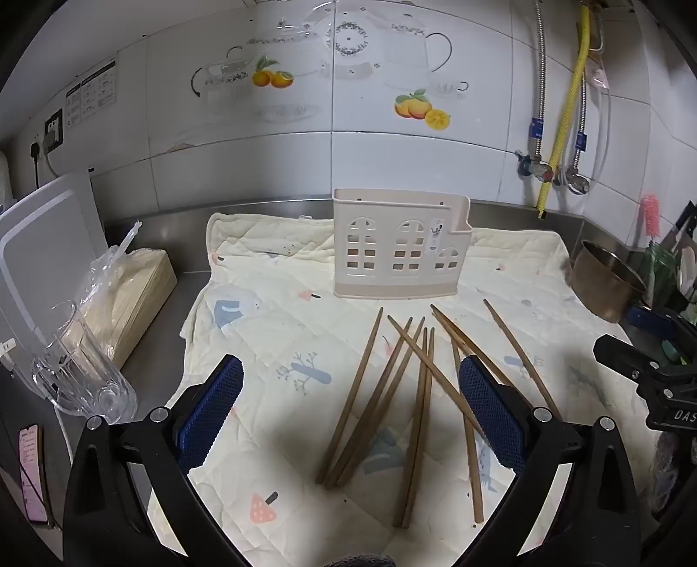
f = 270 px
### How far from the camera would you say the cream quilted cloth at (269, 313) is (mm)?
Roughly 345 millimetres from the viewpoint.

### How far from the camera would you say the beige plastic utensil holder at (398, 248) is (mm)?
Roughly 340 millimetres from the viewpoint.

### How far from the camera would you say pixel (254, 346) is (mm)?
Roughly 296 millimetres from the viewpoint.

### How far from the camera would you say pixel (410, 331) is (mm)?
Roughly 330 millimetres from the viewpoint.

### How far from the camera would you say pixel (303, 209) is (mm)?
Roughly 411 millimetres from the viewpoint.

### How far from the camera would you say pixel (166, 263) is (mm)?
Roughly 377 millimetres from the viewpoint.

